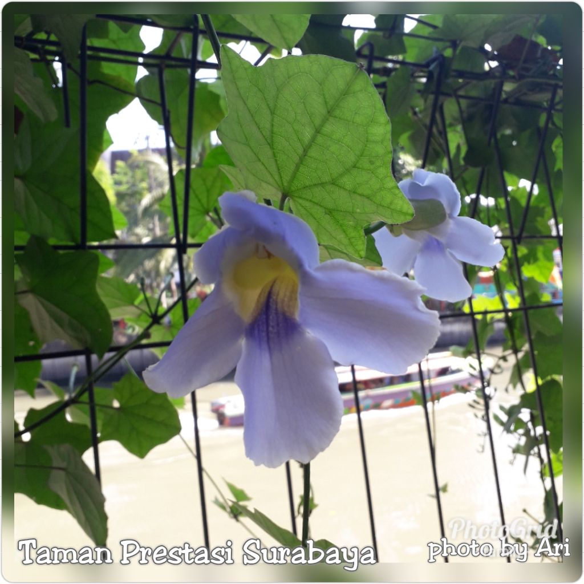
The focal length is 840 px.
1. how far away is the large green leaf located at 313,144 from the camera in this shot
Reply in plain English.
About 0.219 metres.
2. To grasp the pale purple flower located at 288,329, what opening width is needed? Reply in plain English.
Around 0.063 metres across.
